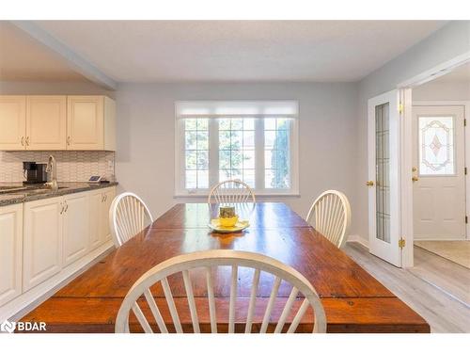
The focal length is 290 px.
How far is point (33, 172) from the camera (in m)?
3.643
